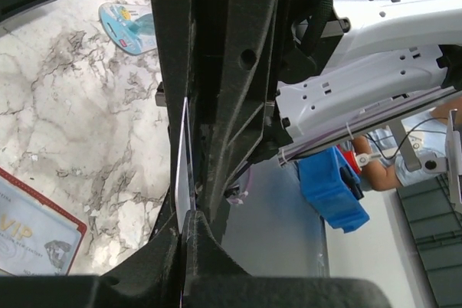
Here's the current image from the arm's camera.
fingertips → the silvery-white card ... 0.17 metres
